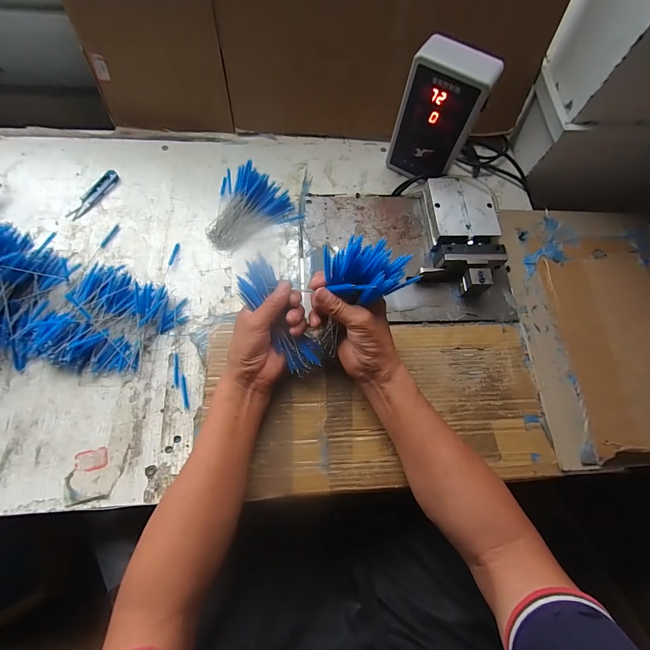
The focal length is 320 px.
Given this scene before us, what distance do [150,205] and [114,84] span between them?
229 millimetres

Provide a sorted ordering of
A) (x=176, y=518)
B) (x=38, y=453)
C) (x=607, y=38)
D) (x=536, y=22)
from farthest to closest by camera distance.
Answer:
(x=536, y=22), (x=607, y=38), (x=38, y=453), (x=176, y=518)

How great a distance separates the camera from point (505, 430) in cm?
42.2

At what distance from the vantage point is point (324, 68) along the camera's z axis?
52.9cm

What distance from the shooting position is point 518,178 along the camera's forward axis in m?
0.592

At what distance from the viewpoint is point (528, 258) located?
522 mm

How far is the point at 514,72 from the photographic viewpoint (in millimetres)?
531

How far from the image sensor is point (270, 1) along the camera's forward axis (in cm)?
47.3

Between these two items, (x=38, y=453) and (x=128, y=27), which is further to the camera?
(x=128, y=27)

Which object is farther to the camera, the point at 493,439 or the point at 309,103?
the point at 309,103

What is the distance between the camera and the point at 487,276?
0.452 metres

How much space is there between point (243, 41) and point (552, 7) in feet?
1.547

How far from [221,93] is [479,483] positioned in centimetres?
69.6

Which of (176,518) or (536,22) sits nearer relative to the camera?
(176,518)

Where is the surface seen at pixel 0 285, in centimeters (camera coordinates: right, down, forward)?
(-41.5, -5.1, 40.9)

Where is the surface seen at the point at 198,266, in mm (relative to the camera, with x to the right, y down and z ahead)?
(-192, -88, 487)

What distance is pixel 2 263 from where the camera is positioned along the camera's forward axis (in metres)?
0.409

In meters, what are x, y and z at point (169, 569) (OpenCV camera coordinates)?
(-0.144, 0.228, 0.298)

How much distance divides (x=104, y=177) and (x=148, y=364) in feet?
1.128

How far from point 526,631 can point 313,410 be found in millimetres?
273

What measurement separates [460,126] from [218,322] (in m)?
0.446

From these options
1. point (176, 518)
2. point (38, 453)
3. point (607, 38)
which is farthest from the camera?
point (607, 38)

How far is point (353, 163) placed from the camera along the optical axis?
0.582 metres
